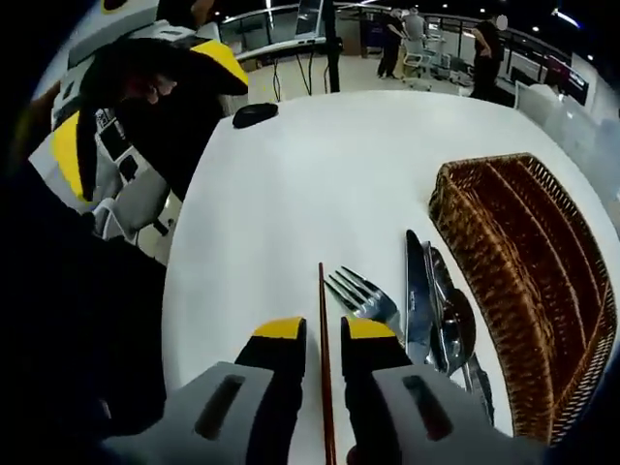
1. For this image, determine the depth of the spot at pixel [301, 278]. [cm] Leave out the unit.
16.4
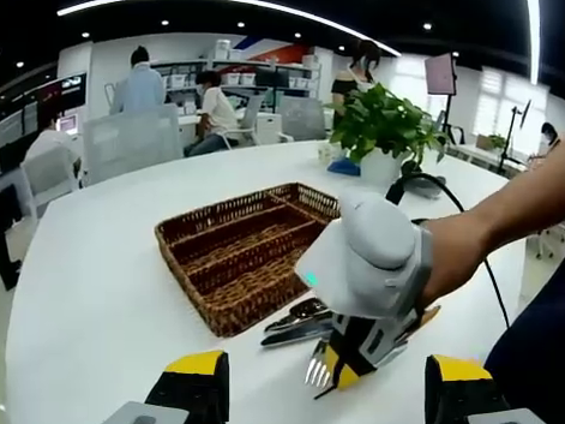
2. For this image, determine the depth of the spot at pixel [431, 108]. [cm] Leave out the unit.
425.9
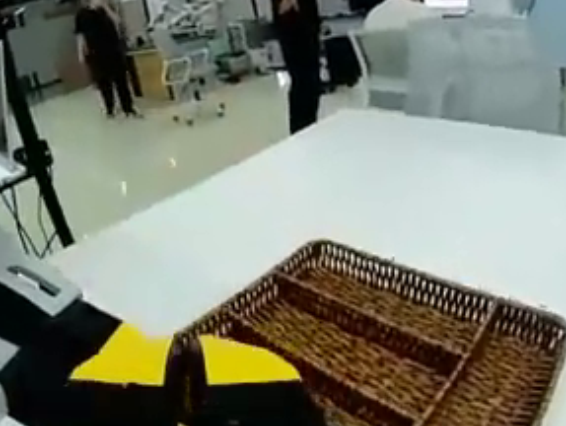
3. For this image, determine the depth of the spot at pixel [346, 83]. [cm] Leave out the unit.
421.0
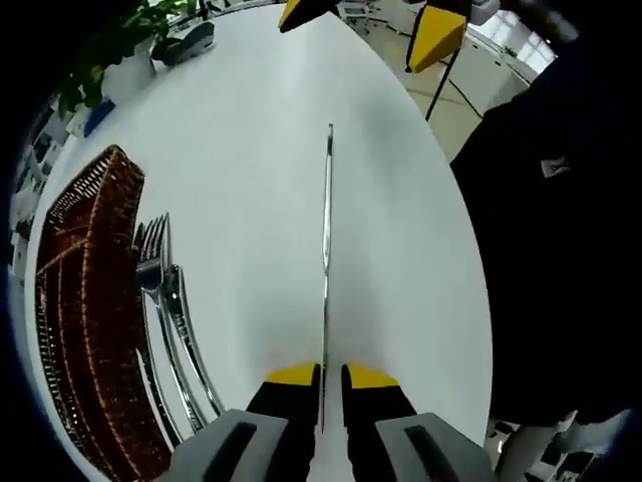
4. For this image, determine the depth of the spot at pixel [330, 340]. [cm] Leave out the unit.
12.4
